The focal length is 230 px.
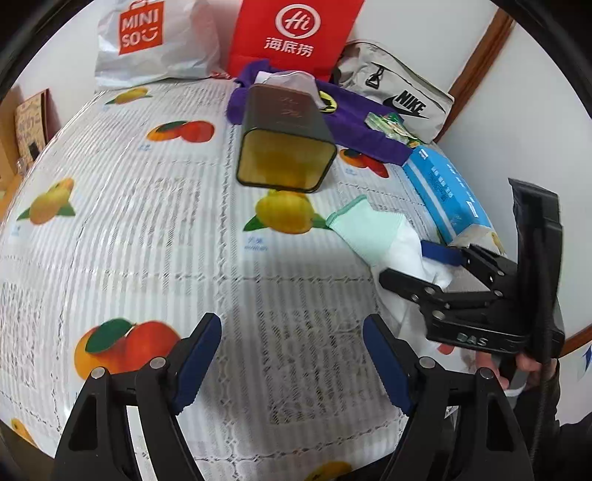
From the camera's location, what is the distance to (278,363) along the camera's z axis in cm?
13.3

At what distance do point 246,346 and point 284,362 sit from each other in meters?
0.03

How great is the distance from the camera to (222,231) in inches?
6.59

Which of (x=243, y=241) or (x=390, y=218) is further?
(x=390, y=218)

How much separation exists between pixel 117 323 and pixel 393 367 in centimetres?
15.5

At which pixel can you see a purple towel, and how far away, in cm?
(355, 125), 26.9 cm

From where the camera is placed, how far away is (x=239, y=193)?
193mm

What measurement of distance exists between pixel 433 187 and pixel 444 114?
1.318 feet

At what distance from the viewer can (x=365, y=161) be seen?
0.29 meters

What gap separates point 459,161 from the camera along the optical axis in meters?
0.58

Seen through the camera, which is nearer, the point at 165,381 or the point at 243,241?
the point at 165,381

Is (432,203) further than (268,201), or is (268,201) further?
(432,203)

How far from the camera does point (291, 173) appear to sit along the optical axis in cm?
19.5

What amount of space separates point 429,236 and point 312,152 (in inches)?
7.52

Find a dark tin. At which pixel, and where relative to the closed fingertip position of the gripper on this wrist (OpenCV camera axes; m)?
[285, 140], offset (-0.005, -0.126, 0.032)

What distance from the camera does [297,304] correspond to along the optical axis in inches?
6.18

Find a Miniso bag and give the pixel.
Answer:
[147,40]

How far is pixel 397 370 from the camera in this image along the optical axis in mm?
70

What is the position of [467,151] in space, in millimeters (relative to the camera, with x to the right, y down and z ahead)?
(602, -364, 542)

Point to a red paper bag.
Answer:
(292, 33)

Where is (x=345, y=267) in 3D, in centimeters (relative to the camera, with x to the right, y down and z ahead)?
(4.4, 0.9, 18.5)
